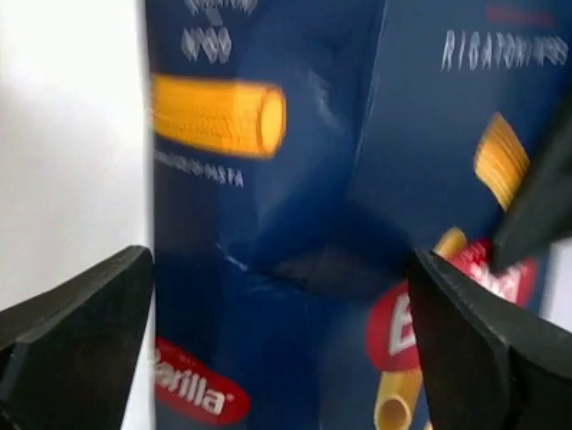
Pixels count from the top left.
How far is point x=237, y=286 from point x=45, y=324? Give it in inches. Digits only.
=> 1.6
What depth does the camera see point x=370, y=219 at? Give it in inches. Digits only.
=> 5.1
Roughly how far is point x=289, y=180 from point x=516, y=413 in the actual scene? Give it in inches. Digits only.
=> 2.4
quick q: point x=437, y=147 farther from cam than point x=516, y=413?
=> Yes.
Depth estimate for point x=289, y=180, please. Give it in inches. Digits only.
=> 4.6
